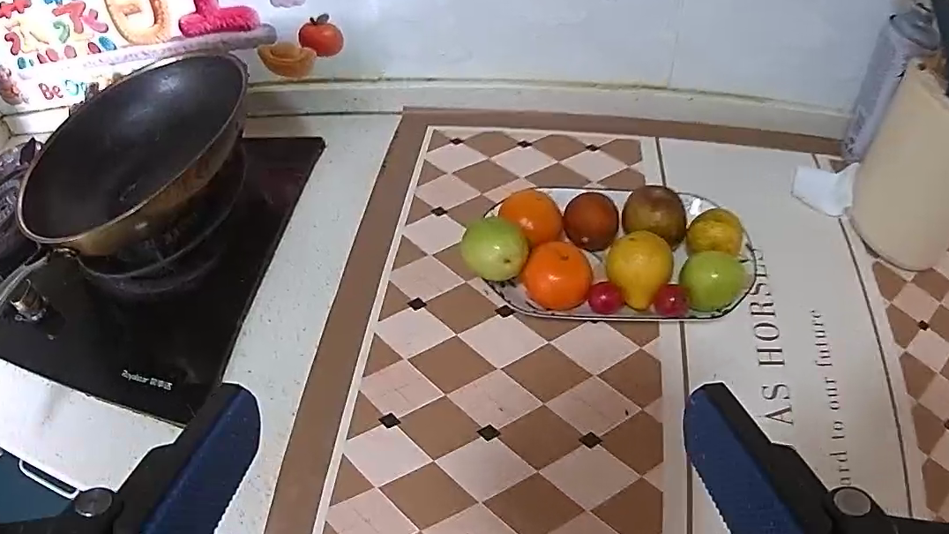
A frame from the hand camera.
Q: Pick the farther one: the cream knife block or the black wok.
A: the black wok
Q: Give me the width of the yellow pear, please. (Unit: centimeters)
A: 5.8 centimeters
Q: depth of the yellow pear
(Unit: centimeters)
A: 44.4 centimeters
